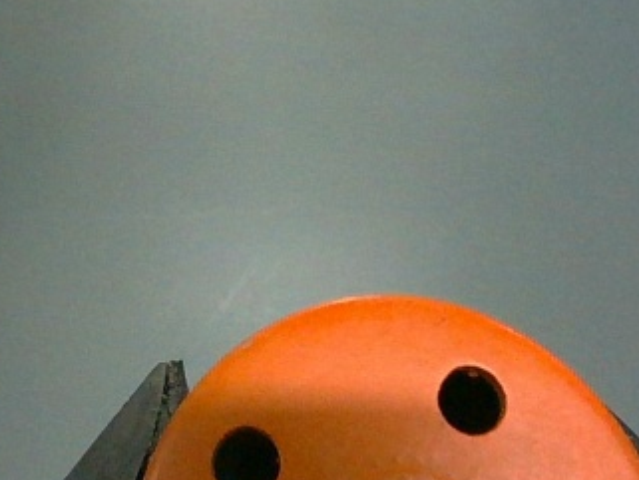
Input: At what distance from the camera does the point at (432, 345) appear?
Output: From where the picture was taken, the point at (432, 345) is about 71 millimetres away.
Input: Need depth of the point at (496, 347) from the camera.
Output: The distance from the camera to the point at (496, 347) is 71 millimetres.
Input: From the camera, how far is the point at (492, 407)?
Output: Seen from the camera, the point at (492, 407) lies at a depth of 70 millimetres.
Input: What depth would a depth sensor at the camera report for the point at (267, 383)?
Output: Seen from the camera, the point at (267, 383) lies at a depth of 71 millimetres.
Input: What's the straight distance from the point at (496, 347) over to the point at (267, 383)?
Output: The 3D distance between the point at (496, 347) and the point at (267, 383) comes to 20 millimetres.
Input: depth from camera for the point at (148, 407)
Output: The z-distance from the camera to the point at (148, 407) is 80 millimetres.
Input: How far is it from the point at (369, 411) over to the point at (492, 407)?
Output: From the point at (369, 411) to the point at (492, 407) it is 11 millimetres.
